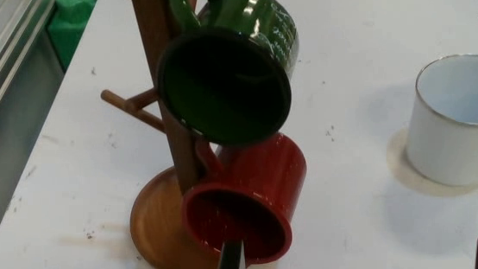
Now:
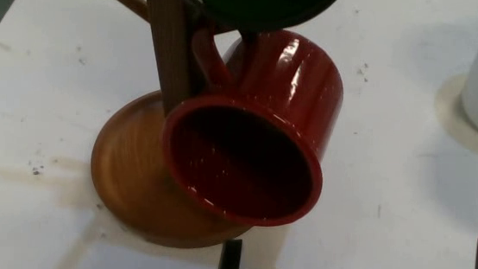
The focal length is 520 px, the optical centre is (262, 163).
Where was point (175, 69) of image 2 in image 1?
[186, 162]
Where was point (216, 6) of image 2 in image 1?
[208, 136]
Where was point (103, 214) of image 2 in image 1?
[142, 263]
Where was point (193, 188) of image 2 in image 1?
[206, 242]
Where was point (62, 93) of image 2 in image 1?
[102, 172]
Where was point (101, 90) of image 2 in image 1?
[130, 167]
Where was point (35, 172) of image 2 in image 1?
[89, 236]
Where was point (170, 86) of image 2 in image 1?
[183, 175]
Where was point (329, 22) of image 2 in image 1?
[302, 93]
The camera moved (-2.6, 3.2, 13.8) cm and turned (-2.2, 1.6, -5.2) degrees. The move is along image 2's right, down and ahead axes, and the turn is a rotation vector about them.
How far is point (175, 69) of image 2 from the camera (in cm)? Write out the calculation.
Match in image 1: (186, 162)
Lens distortion: small
Without the rotation = (186, 162) rotated by (2.2, -1.6, 5.2) degrees = (172, 134)
Parallax in y = 134 - 69 = 65 px
Pixels from centre = 134 - 163 = -29 px
Depth = (focal length · move down - pixels from centre · move ahead) / parallax = (520 · 3.2 - (-29) · 13.8) / 65 = (1664 - (-400.2)) / 65 = 2064.2 / 65 = 31.8 cm
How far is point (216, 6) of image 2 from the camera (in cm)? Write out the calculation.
Match in image 1: (208, 136)
Lens distortion: small
Without the rotation = (208, 136) rotated by (2.2, -1.6, 5.2) degrees = (197, 110)
Parallax in y = 110 - 6 = 104 px
Pixels from centre = 110 - 163 = -53 px
Depth = (focal length · move down - pixels from centre · move ahead) / parallax = (520 · 3.2 - (-53) · 13.8) / 104 = (1664 - (-731.4)) / 104 = 2395.4 / 104 = 23.0 cm
